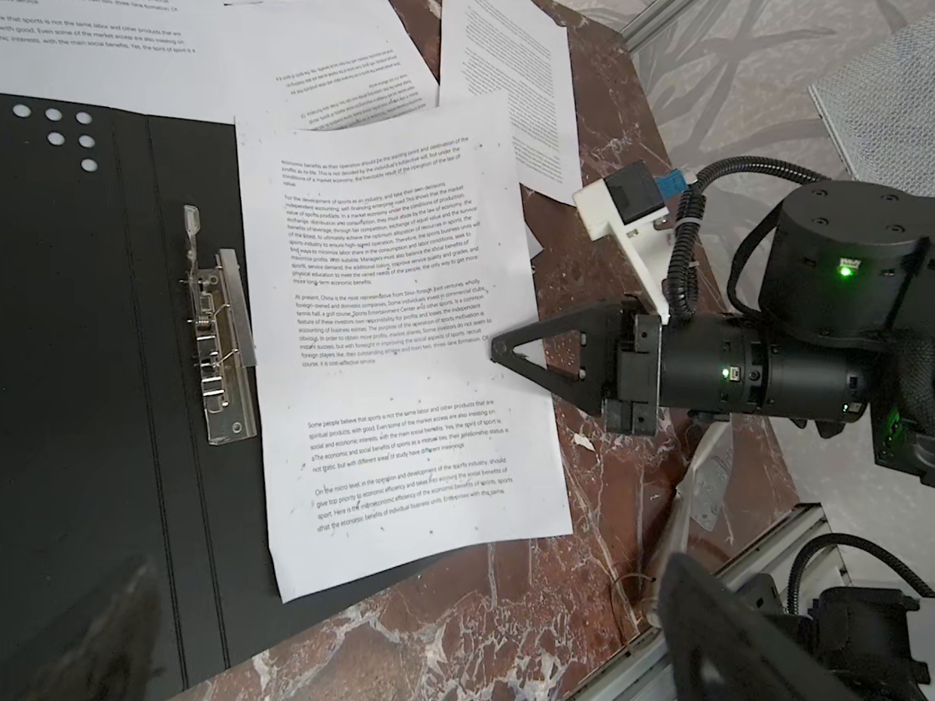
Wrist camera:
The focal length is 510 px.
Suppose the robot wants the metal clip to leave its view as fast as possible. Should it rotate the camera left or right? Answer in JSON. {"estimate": "right"}
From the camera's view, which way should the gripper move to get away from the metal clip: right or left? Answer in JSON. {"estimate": "right"}
